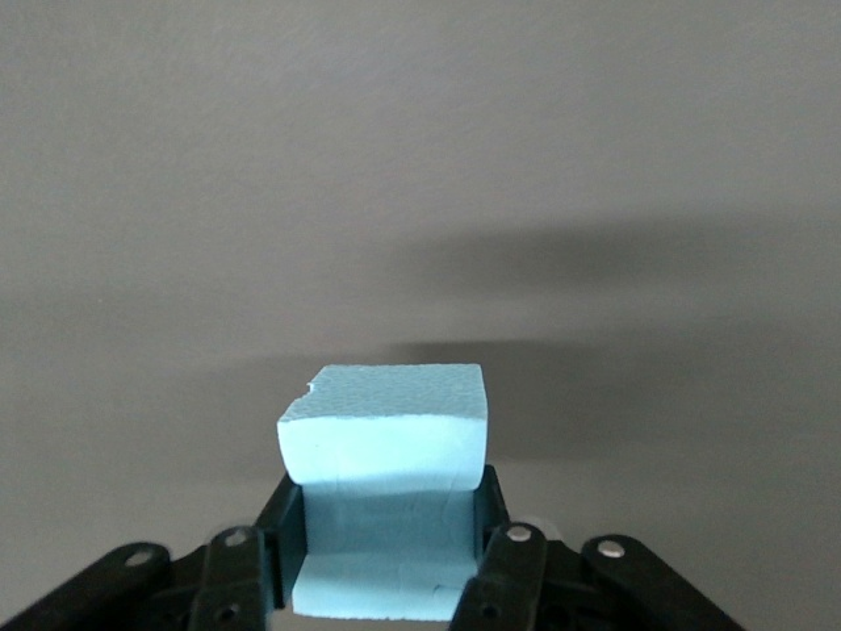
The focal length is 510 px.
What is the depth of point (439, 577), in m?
0.144
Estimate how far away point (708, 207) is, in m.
0.228
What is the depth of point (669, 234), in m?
0.233
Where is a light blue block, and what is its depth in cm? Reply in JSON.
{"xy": [384, 441], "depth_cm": 13.9}
